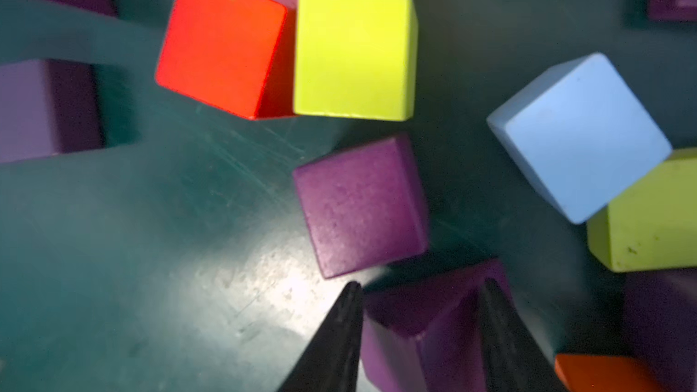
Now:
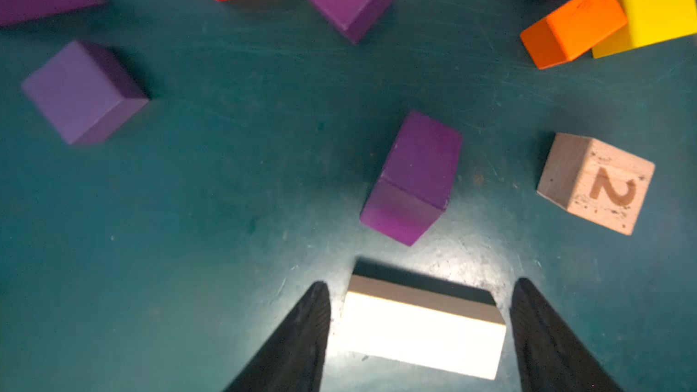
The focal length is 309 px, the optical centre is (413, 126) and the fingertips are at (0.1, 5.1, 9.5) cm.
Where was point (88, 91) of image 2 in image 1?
[26, 124]
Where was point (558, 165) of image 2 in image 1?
out of view
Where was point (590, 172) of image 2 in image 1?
out of view
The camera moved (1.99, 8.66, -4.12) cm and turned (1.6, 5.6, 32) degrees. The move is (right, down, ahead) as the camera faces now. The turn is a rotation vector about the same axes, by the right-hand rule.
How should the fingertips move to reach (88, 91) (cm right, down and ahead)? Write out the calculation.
In image 1: (26, 124)
Lens distortion: small
With the camera's turn undone = (26, 124) rotated by (-1.6, -5.6, -32) degrees = (6, 378)
Disparity in y = 378 − 91 = 287 px
Pixels from centre = 378 − 126 = 252 px
Depth = (focal length × move down − pixels from centre × move ahead) ÷ disparity = (309 × 8.66 − 252 × (-4.12)) ÷ 287 = (2675.94 − (-1038.24)) ÷ 287 = 3714.18 ÷ 287 = 12.9 cm
Right of the camera ≈ -13.6 cm
Down from the camera ≈ -1.3 cm
From the fingertips = (right, down, depth) − fingertips = (-13.6, -1.3, 12.9) − (0.1, 5.1, 9.5) = (-13.7, -6.4, 3.4) cm
Between the fingers? no
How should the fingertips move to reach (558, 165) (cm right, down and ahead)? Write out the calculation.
In image 1: out of view, so can't triangulate
Estimated depth ≈ 14.4 cm
Right of the camera = (x − centre x) × depth ÷ focal length = (558 − 413) × 14.4 ÷ 309 = 6.8 cm
Down from the camera = (y − centre y) × depth ÷ focal length = (165 − 126) × 14.4 ÷ 309 = 1.8 cm
From the fingertips = (right, down, depth) − fingertips = (6.8, 1.8, 14.4) − (0.1, 5.1, 9.5) = (6.7, -3.3, 4.9) cm
Between the fingers? no
